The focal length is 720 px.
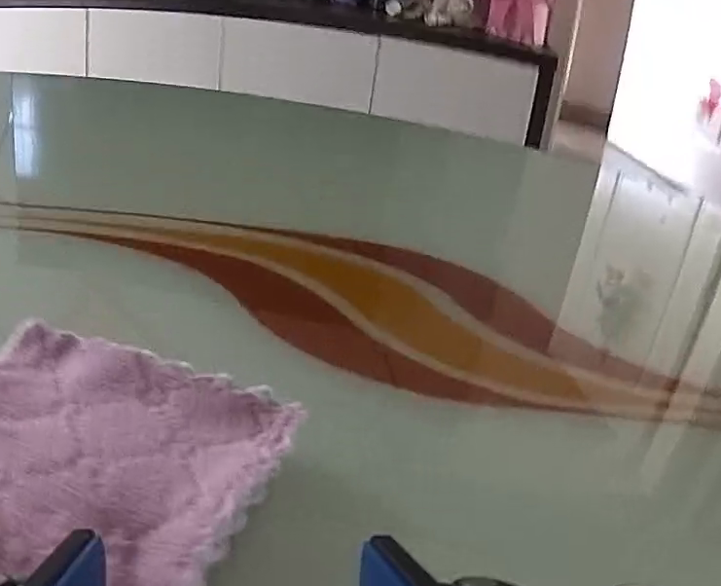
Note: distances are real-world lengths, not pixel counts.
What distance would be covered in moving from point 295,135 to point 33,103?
0.791ft

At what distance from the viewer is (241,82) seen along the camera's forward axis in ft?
5.52

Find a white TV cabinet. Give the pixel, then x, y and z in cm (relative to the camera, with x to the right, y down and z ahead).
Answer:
[208,51], at (-34.6, -59.1, 165.5)

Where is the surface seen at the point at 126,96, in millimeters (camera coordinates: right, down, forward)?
(-204, -181, 612)

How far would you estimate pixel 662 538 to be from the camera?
0.766 ft

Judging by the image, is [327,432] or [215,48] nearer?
[327,432]

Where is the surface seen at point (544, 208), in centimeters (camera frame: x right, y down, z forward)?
(13.0, -6.1, 49.8)

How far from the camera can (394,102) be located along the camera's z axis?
1.65 m

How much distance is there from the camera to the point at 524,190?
0.53 meters

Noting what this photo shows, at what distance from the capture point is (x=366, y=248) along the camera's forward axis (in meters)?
0.40

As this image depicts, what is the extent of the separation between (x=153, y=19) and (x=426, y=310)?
155.2 cm

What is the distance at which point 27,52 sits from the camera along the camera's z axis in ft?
5.61

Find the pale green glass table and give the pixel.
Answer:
(422, 187)

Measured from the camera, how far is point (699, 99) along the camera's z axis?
2289mm

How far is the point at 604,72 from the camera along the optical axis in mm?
2685

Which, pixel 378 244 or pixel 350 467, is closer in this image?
pixel 350 467

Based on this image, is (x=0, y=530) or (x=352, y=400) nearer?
(x=0, y=530)

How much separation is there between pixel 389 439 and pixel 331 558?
0.204 feet

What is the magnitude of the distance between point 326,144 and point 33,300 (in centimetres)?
29.6
